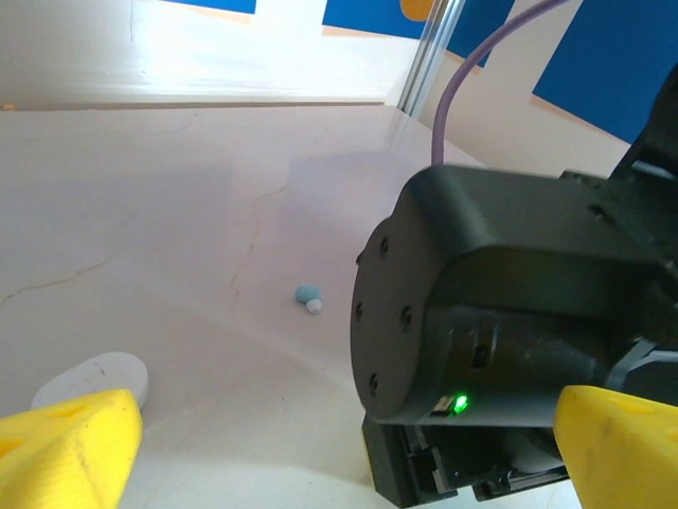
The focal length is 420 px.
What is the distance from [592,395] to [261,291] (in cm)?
30.2

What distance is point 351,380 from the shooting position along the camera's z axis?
1.034 feet

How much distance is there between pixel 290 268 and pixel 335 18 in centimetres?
51.0

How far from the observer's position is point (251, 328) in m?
0.33

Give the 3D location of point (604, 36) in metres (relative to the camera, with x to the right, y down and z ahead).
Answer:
(0.405, -0.332, 0.631)

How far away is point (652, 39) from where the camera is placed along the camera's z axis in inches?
23.21

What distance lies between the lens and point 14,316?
280 millimetres

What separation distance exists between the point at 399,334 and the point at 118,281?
0.964 ft

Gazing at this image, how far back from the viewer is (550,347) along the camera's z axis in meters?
0.10

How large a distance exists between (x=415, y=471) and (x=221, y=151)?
44.9cm

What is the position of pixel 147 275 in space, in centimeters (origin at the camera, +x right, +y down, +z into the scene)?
(-15.7, 1.7, 33.9)

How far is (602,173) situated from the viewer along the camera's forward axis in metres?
0.67

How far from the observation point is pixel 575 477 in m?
0.09

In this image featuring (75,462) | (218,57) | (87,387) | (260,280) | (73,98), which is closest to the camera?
(75,462)

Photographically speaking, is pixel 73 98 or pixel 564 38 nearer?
pixel 73 98

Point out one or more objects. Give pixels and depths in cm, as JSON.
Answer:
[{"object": "white case", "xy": [94, 378], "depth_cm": 23.5}]

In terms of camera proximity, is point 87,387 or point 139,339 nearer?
point 87,387

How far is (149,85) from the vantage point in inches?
22.93
